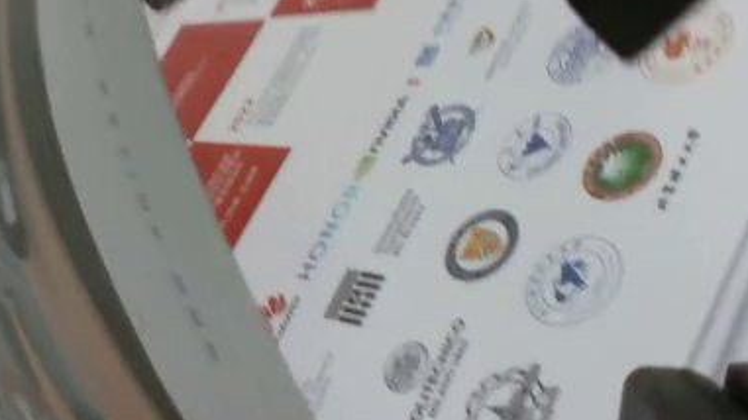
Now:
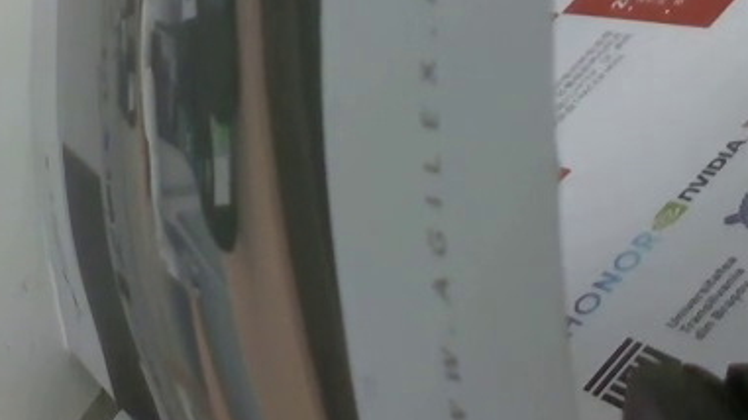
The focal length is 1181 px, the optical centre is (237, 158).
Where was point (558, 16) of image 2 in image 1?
[266, 21]
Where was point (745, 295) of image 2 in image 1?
[421, 215]
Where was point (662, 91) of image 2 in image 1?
[347, 67]
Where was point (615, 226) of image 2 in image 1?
[328, 184]
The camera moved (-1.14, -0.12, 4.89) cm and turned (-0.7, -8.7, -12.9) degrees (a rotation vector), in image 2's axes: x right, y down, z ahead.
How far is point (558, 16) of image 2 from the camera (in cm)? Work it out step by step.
Same point in image 1: (266, 21)
Lens distortion: small
With the camera's turn undone = (266, 21) rotated by (0.7, 8.7, 12.9) degrees = (478, 34)
Parallax in x = 478 - 558 = -80 px
Pixels from centre = 478 - 237 = 241 px
Depth = (focal length * move right - pixels from centre * move ahead) / parallax = (1181 * (-1.14) - 241 * 4.89) / (-80) = (-1346.34 - 1178.49) / (-80) = -2524.83 / (-80) = 31.6 cm
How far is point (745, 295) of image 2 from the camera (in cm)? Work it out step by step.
Same point in image 1: (421, 215)
Lens distortion: small
With the camera's turn undone = (421, 215) rotated by (0.7, 8.7, 12.9) degrees = (592, 264)
Parallax in x = 592 - 745 = -153 px
Pixels from centre = 592 - 237 = 355 px
Depth = (focal length * move right - pixels from centre * move ahead) / parallax = (1181 * (-1.14) - 355 * 4.89) / (-153) = (-1346.34 - 1735.95) / (-153) = -3082.29 / (-153) = 20.1 cm
